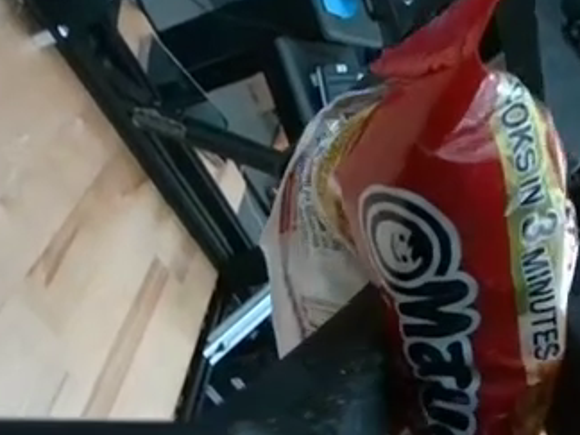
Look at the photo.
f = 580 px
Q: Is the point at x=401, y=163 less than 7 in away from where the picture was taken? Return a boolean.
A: true
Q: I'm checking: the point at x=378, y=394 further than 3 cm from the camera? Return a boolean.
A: true
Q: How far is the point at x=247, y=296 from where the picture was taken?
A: 67.3 cm
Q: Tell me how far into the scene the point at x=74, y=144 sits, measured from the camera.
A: 53.4 cm
